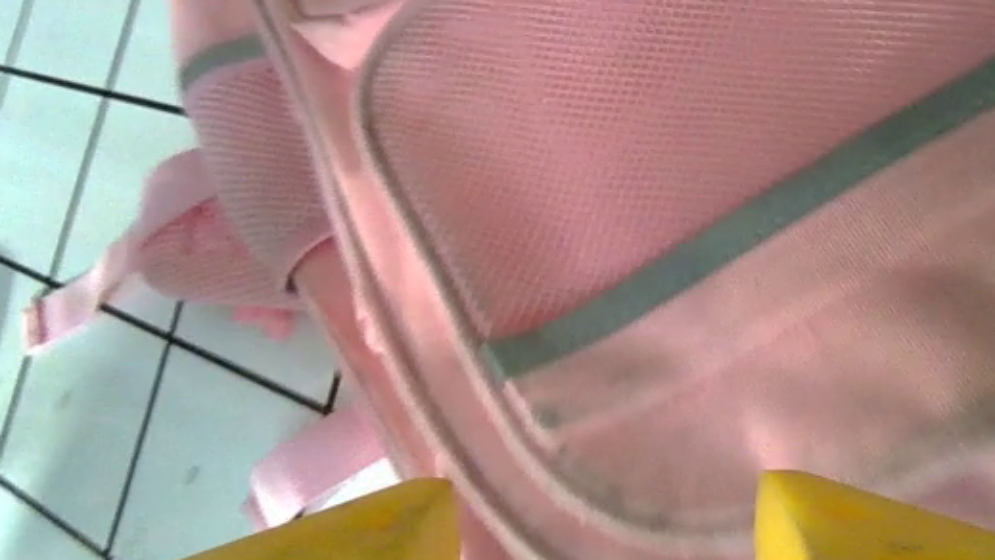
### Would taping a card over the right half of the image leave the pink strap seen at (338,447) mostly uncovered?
yes

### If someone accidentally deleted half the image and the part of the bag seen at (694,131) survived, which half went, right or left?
left

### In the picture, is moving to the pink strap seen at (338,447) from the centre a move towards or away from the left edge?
towards

